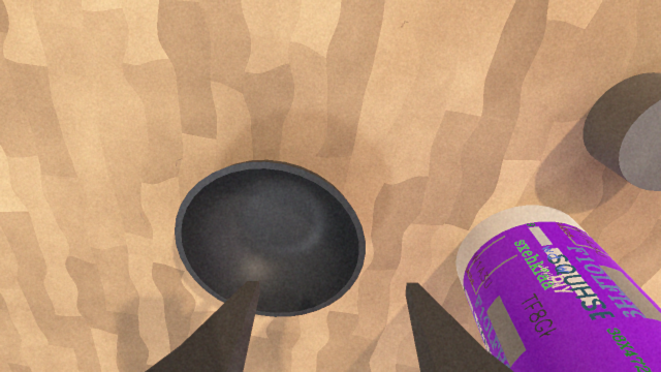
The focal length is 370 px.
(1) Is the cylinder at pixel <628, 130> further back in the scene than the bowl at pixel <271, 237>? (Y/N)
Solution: N
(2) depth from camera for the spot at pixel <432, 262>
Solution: 20.8 cm
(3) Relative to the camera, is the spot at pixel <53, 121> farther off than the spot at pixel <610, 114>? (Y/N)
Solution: Y
